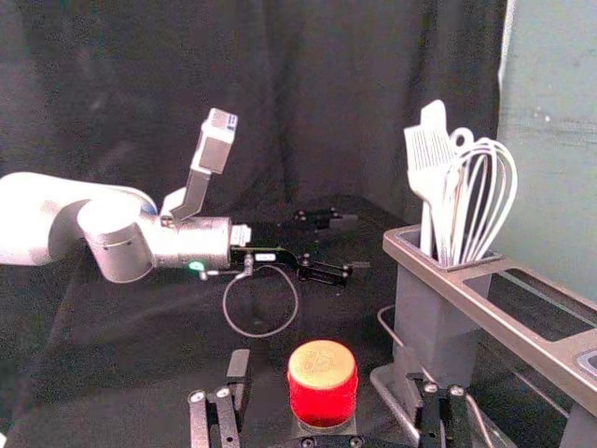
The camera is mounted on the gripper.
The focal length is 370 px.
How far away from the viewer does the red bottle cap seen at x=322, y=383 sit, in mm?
148 millimeters
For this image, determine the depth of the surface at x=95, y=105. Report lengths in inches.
27.0 inches
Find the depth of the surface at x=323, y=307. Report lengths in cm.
48.0 centimeters
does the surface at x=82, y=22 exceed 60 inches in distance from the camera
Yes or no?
No
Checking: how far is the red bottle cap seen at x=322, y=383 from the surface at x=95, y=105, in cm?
72.6 centimeters
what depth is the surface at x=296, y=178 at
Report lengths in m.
0.848 meters
